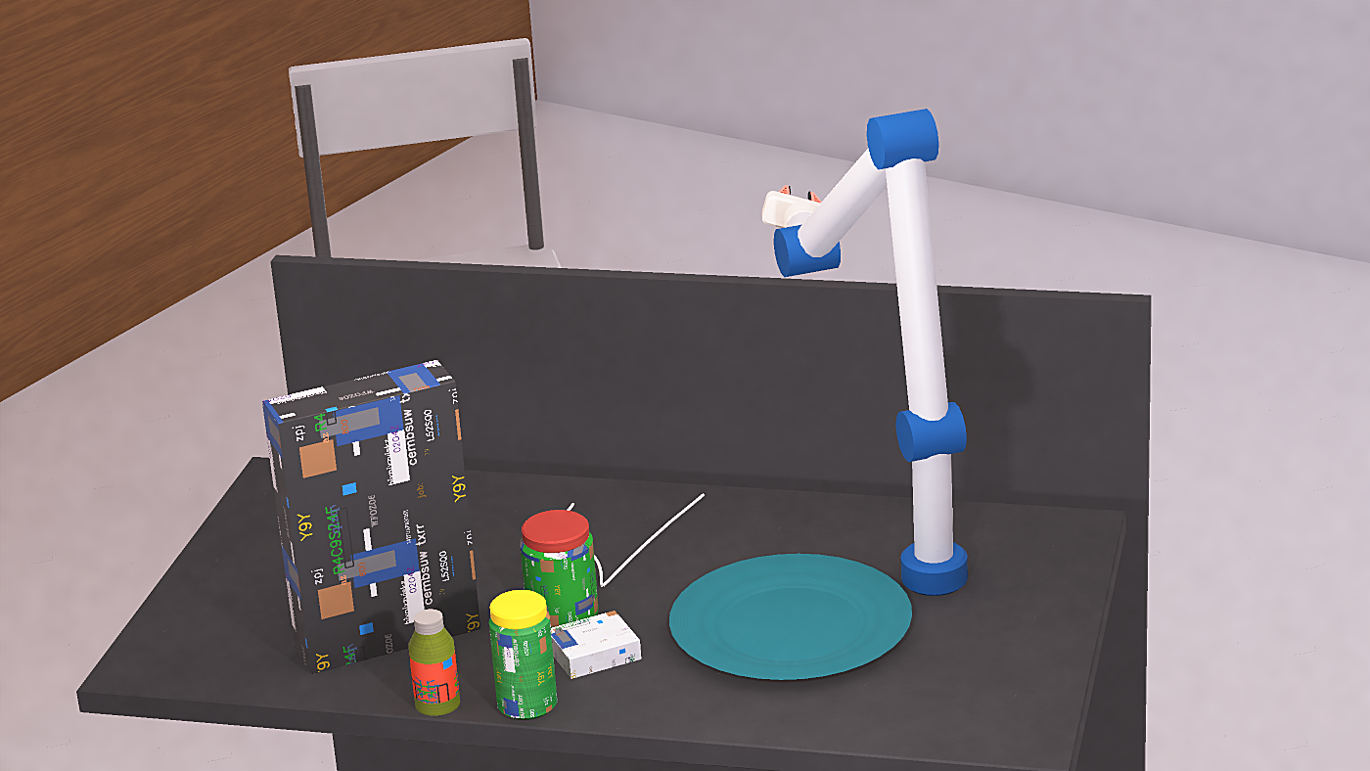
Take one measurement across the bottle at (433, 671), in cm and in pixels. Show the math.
Physical span ≈ 11.4 cm
Opposite edges: (427, 609), (438, 714)
Span in the image = √((438 - 427)² + (714 - 609)²) = 106 px
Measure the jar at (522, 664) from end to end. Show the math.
Physical span ≈ 13.6 cm
Opposite edges: (516, 590), (528, 719)
Span in the image = √((528 - 516)² + (719 - 590)²) = 130 px
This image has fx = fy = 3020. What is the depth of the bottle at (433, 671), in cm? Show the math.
Depth = focal length · physical span / span in the image = 3020 · 11.4 / 106 = 324.8 cm
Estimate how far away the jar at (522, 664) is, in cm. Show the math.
Depth = focal length · physical span / span in the image = 3020 · 13.6 / 130 = 315.9 cm
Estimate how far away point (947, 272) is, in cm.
632.8
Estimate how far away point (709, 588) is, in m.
3.340
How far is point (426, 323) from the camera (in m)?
3.755
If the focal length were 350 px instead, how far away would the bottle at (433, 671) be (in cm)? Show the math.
Depth = focal length · physical span / span in the image = 350 · 11.4 / 106 = 37.6 cm
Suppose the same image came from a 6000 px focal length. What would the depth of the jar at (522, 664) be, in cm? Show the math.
Depth = focal length · physical span / span in the image = 6000 · 13.6 / 130 = 627.7 cm
